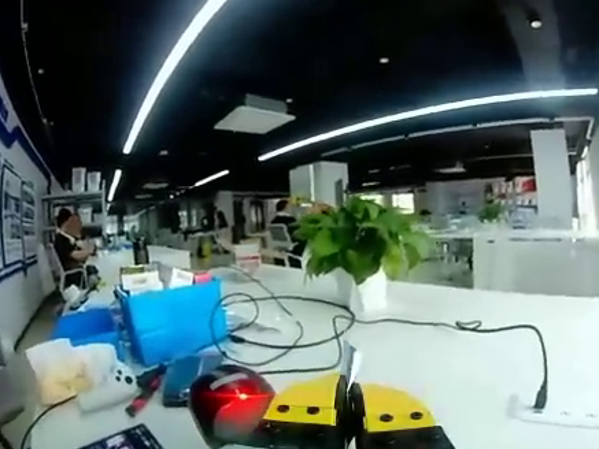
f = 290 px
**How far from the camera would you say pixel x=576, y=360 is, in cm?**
The depth is 27.9 cm.

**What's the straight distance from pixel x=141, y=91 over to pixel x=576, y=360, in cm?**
About 431.9 cm.

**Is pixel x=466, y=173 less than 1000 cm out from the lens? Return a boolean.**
True

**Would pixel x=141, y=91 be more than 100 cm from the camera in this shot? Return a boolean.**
True

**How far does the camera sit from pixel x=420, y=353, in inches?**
About 18.5 in.

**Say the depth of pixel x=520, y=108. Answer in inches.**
Maybe 128.7 in.

